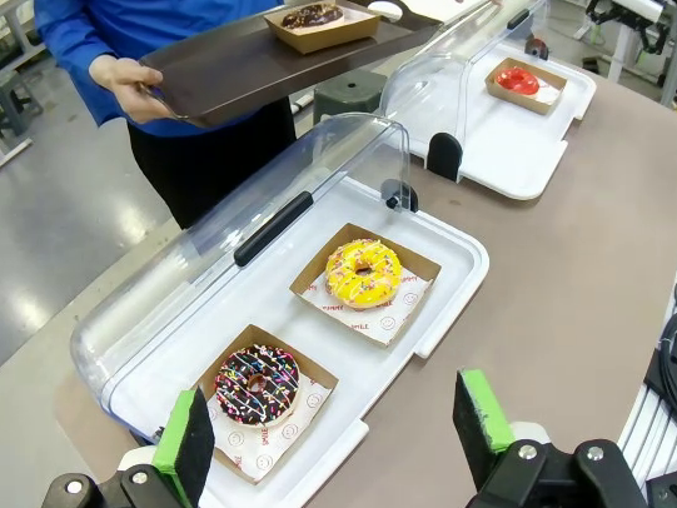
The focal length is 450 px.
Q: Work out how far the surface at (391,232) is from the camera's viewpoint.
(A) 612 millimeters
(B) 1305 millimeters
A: (A) 612 millimeters
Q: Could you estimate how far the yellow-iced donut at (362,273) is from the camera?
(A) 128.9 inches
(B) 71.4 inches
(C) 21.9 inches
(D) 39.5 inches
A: (C) 21.9 inches
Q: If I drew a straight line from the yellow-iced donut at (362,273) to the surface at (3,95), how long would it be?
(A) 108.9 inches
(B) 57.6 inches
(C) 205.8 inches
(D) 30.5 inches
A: (A) 108.9 inches
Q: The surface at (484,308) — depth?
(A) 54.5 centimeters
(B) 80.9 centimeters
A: (A) 54.5 centimeters
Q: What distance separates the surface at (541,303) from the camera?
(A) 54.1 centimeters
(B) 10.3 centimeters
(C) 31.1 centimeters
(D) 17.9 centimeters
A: (A) 54.1 centimeters
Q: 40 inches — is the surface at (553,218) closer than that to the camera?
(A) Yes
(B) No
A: (A) Yes
